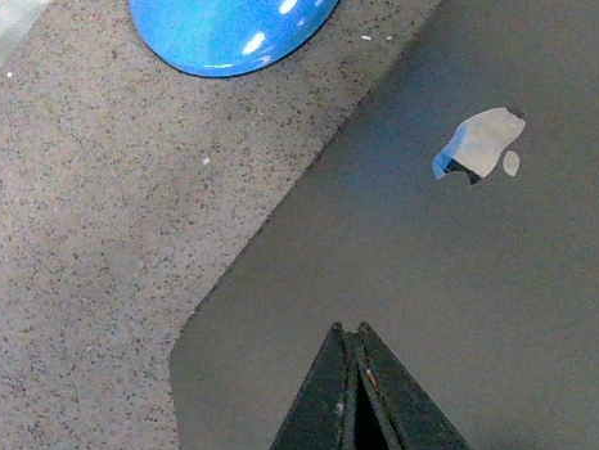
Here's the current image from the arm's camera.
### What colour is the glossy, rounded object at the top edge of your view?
Blue

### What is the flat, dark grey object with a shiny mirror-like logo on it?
A closed laptop

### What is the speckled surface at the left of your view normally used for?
Putting things on, as a countertop

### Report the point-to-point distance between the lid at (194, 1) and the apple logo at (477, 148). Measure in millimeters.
approximately 172 mm

